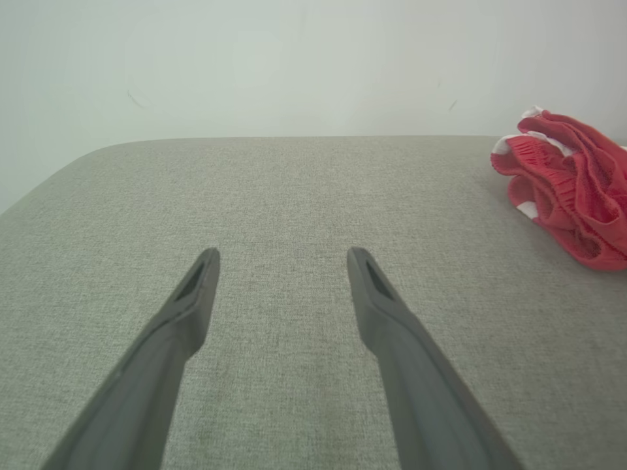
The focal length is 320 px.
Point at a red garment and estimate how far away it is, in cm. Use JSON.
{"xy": [614, 198], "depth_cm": 18.2}
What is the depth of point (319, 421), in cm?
15.3
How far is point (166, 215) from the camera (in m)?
0.279
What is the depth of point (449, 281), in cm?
20.5
